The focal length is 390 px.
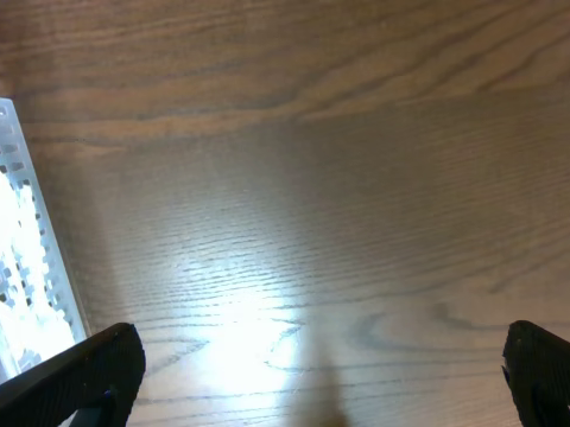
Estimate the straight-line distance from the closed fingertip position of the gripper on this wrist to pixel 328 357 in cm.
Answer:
28.6

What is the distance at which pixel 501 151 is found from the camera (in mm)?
304

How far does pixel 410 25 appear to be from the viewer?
282 millimetres

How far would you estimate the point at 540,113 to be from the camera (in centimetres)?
29.4

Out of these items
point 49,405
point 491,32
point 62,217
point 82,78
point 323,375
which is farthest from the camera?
point 323,375

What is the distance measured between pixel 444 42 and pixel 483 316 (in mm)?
243

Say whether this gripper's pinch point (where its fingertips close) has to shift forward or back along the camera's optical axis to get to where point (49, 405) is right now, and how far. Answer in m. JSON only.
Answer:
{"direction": "back", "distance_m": 0.027}

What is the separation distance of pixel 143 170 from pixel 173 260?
0.080m

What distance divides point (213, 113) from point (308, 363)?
240 millimetres

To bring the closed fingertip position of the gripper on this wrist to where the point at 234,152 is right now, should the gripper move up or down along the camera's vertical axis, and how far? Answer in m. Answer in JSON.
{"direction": "up", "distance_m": 0.083}

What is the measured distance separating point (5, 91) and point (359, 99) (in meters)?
0.270

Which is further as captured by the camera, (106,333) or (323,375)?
(323,375)

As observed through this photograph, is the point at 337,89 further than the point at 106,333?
Yes

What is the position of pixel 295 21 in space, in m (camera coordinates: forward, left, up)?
(0.285, -0.008, 0.143)

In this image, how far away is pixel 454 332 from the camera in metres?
0.349

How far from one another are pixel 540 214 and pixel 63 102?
0.401m

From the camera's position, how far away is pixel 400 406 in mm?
372

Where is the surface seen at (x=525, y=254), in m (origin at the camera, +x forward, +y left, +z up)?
(0.326, -0.215, -0.037)

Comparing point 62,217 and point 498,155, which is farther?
point 62,217

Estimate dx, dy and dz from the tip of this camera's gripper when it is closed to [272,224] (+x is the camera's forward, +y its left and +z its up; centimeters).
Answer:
(23.3, 1.7, 2.5)

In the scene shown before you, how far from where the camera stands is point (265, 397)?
14.70 inches

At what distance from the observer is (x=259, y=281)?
34.2cm

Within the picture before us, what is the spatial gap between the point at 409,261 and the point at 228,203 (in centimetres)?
16.4

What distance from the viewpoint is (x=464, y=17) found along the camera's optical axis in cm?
27.9

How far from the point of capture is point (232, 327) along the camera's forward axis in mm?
355

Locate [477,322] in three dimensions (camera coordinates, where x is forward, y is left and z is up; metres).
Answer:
(0.345, -0.180, -0.101)

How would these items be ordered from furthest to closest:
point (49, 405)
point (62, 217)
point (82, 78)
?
1. point (62, 217)
2. point (82, 78)
3. point (49, 405)
